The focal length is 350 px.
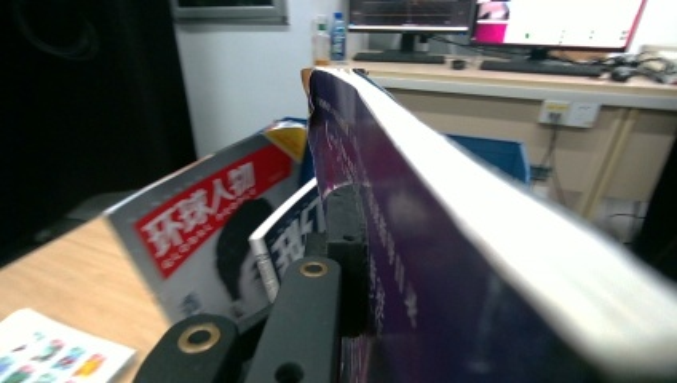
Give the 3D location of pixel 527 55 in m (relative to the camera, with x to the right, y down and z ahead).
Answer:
(0.874, -0.626, 1.583)

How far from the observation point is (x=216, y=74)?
167.6 centimetres

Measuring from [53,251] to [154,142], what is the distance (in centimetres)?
107.4

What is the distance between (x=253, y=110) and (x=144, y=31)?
546mm

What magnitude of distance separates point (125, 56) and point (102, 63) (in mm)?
137

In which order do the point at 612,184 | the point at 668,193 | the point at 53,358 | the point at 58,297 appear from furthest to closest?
the point at 612,184 > the point at 668,193 > the point at 58,297 > the point at 53,358

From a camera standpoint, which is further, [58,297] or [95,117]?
[95,117]

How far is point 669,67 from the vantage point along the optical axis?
4.152ft

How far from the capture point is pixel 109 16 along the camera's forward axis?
136.7 centimetres

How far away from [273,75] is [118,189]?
97.6 centimetres

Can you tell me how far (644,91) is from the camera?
1.151 m

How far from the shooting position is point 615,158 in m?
1.264

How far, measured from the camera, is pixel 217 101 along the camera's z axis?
68.58 inches

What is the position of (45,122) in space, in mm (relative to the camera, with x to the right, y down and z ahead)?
(-1185, -281, 1398)

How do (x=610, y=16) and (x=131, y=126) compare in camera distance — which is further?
(x=131, y=126)

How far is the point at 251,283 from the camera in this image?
35.0 cm

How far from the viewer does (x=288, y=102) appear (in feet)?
5.343
